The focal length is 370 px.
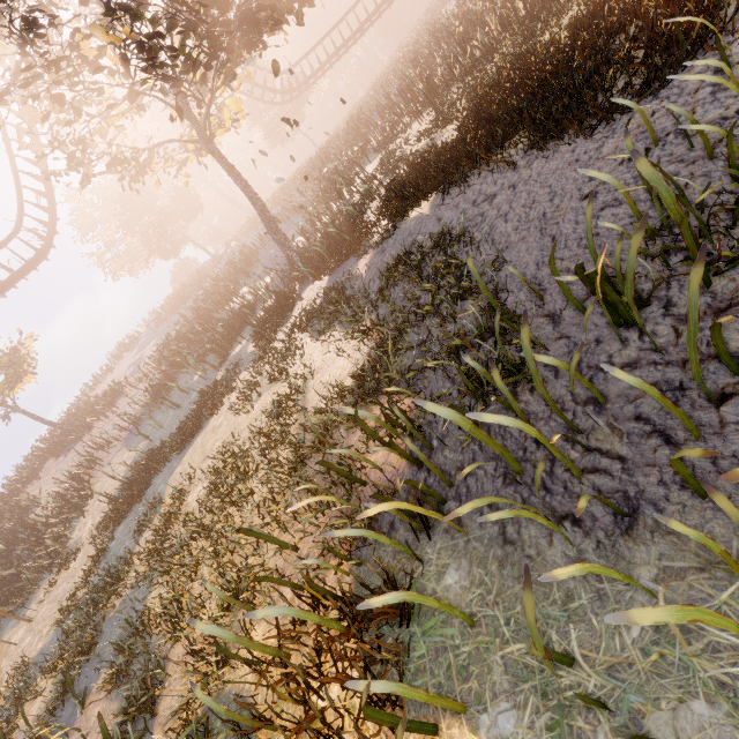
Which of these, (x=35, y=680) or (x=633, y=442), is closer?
(x=633, y=442)

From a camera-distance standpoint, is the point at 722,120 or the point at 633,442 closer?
the point at 633,442

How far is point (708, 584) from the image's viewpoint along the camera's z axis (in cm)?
191

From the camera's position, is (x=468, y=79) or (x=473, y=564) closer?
(x=473, y=564)

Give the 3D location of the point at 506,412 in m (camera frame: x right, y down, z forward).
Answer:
(1.32, 0.42, 3.57)

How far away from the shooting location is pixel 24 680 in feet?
29.7

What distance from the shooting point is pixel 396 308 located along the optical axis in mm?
6934

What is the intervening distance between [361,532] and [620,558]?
1.82m

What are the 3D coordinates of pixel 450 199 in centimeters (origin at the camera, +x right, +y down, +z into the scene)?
(182, -380, 825)

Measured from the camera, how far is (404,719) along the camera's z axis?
66.9 inches

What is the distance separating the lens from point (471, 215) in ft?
22.7

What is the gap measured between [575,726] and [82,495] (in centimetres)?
2058

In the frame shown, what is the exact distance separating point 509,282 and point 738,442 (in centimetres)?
308

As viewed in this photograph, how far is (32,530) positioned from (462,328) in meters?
24.1

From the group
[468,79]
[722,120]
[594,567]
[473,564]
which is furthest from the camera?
[468,79]

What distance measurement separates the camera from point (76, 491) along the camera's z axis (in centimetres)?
1752

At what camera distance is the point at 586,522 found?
2504 mm

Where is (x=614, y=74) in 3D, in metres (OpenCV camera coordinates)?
(4.02, -4.83, 6.05)

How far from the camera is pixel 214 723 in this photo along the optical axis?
13.2ft

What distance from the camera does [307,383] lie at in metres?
8.02

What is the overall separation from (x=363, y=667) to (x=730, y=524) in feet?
8.76

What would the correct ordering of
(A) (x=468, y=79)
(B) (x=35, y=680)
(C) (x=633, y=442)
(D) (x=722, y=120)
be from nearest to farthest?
(C) (x=633, y=442)
(D) (x=722, y=120)
(B) (x=35, y=680)
(A) (x=468, y=79)

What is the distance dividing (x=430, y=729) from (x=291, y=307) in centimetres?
1149
